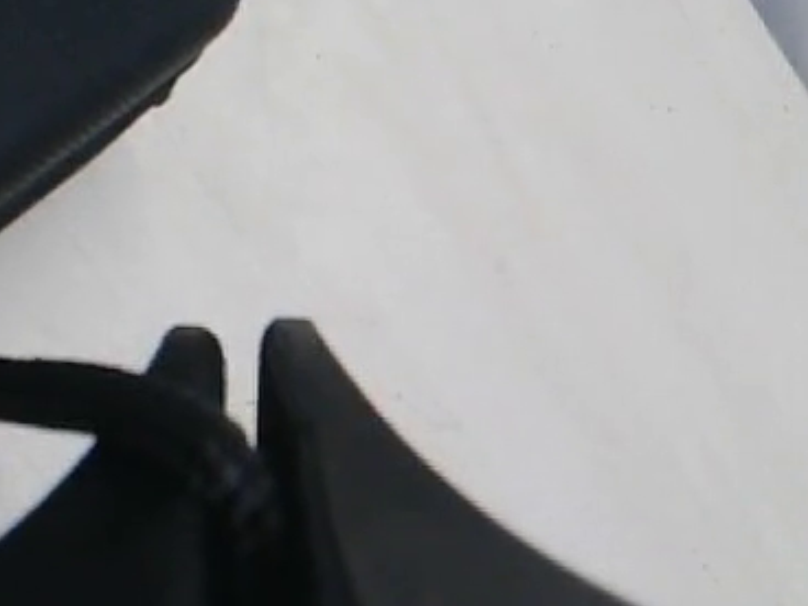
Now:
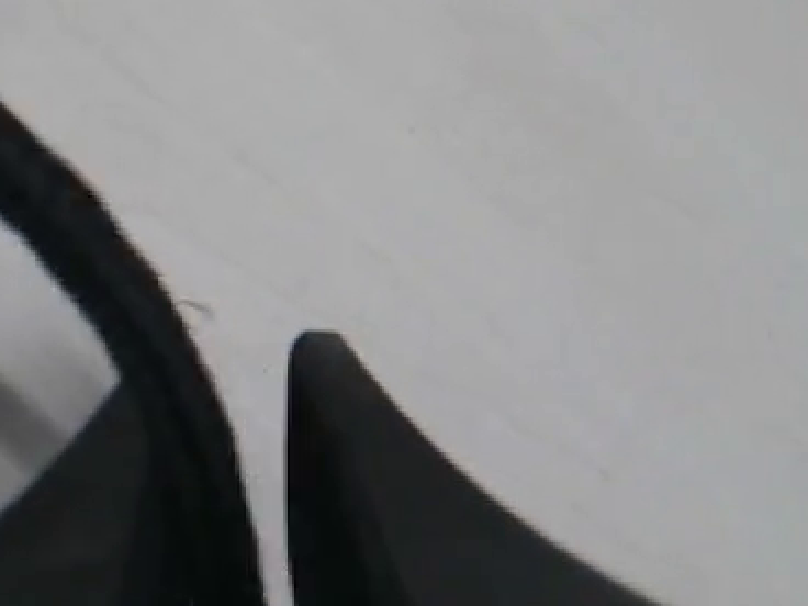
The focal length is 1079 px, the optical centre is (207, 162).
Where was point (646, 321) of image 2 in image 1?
out of view
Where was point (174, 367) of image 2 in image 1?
on the gripper
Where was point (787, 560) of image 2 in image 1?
out of view
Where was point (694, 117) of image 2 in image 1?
out of view
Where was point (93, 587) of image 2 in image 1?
on the gripper
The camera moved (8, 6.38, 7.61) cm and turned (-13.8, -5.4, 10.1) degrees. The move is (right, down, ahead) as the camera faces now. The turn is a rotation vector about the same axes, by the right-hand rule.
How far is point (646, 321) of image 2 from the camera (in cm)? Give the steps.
Same point in image 1: out of view, so can't triangulate
Depth by eye ≈ 19.6 cm
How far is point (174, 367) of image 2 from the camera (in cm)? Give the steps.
Same point in image 1: it moves with the camera, so can't triangulate
Depth by eye ≈ 10.6 cm
